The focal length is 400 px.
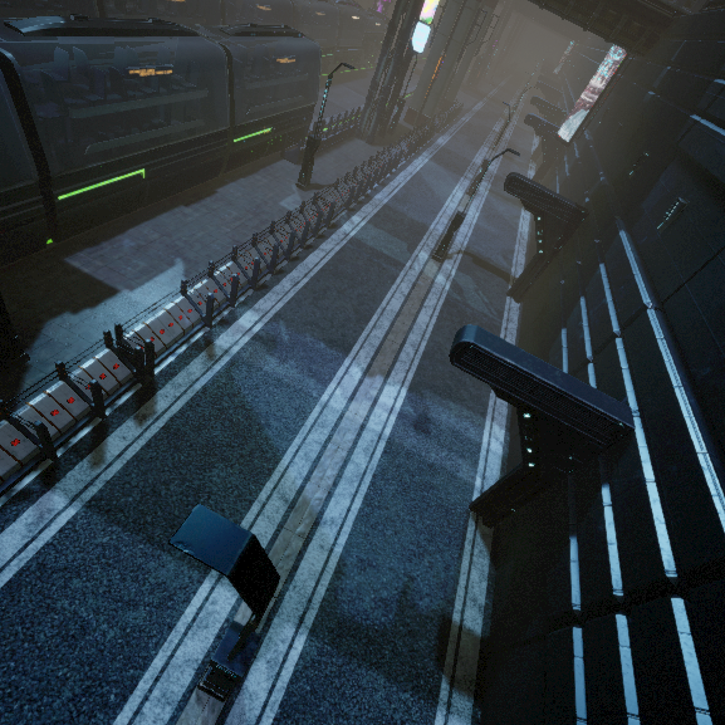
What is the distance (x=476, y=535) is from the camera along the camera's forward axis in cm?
1047

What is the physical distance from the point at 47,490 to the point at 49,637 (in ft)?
8.47

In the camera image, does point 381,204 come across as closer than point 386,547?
No

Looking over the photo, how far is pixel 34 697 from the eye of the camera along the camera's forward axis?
6.30 m

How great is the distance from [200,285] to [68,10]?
13647 millimetres

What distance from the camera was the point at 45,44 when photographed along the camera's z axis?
15241 millimetres

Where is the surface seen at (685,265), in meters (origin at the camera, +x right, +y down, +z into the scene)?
(7.14, -2.15, 8.67)

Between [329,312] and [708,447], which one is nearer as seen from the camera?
[708,447]

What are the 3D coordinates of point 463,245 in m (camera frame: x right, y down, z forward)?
(5.50, -6.42, 21.67)

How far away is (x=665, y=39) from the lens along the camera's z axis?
18.4 m

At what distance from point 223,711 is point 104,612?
8.53ft

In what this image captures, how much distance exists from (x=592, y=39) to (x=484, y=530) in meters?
65.6

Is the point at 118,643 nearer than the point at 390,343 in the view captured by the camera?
Yes

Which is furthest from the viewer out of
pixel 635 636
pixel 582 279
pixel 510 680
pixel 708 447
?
pixel 582 279

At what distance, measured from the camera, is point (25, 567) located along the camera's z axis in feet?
23.7

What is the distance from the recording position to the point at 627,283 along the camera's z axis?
1026 cm

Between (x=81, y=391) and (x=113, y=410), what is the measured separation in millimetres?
814

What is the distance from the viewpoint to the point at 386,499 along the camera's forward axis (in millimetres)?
10302

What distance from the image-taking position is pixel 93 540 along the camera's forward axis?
7.77 meters

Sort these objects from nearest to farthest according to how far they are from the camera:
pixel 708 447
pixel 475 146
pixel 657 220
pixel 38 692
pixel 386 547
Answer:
pixel 708 447 → pixel 38 692 → pixel 386 547 → pixel 657 220 → pixel 475 146

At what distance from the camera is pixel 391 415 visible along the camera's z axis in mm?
12155

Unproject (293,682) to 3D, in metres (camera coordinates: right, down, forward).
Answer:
(-1.22, 5.69, 7.38)

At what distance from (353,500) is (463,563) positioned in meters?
3.04
